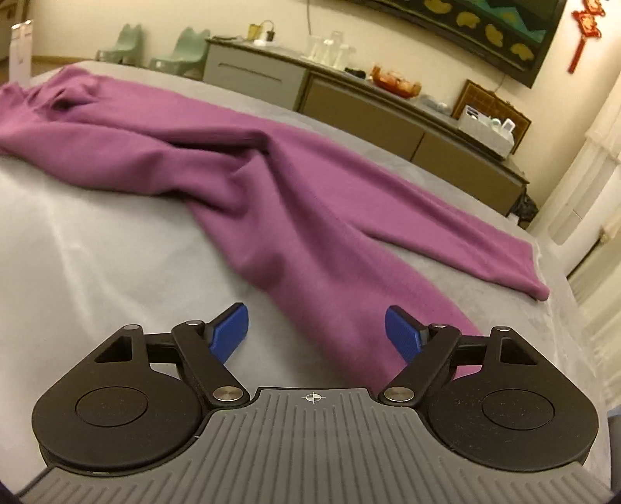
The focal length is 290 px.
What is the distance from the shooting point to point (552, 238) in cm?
130.2

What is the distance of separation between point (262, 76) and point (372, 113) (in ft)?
2.060

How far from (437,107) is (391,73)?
31.5cm

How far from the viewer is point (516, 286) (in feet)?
0.867

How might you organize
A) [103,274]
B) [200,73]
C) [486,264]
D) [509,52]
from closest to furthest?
[103,274]
[486,264]
[509,52]
[200,73]

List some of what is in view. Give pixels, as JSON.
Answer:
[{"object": "table", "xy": [97, 252]}]

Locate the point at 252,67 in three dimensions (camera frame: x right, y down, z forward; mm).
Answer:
(-351, -989, 1325)

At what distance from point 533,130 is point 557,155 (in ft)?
0.841

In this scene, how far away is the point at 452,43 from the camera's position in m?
1.205

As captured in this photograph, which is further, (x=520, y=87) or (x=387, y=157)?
(x=520, y=87)

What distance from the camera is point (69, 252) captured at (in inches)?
7.35

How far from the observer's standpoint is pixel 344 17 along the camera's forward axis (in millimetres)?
1294

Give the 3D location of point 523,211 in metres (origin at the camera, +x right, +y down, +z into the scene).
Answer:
(1.196, -0.219, 1.370)

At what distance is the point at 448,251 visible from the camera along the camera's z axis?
28.4 cm

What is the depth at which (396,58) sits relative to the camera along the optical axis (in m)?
1.385

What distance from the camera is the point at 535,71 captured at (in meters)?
1.065

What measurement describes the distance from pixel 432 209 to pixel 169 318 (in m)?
0.295

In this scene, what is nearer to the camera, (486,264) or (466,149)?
(486,264)
